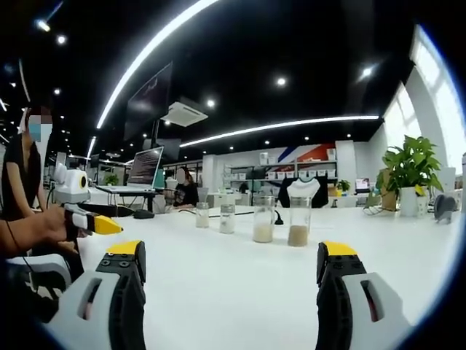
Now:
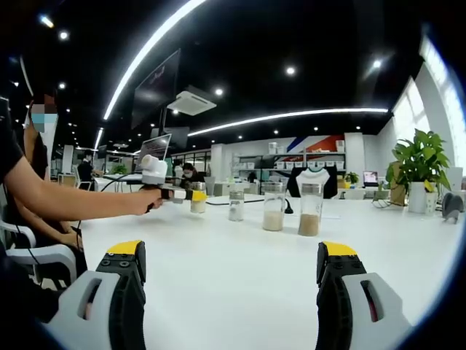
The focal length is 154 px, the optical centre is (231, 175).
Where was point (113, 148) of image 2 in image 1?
[106, 157]
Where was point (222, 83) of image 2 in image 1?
[214, 94]
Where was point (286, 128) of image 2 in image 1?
[277, 138]
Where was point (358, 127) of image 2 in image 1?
[349, 135]
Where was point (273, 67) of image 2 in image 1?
[265, 77]
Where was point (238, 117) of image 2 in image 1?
[230, 128]
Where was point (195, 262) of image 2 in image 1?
[188, 273]
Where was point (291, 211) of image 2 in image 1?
[281, 222]
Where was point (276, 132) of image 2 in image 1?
[267, 142]
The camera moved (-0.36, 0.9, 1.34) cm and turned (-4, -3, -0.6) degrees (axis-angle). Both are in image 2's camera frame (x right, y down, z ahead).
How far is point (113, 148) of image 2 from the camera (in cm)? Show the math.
Match in image 1: (106, 157)
Lens distortion: too large to triangulate
Depth ≈ 480.4 cm
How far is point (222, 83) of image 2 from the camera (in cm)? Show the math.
Match in image 1: (214, 94)
Lens distortion: too large to triangulate
Depth ≈ 287.2 cm
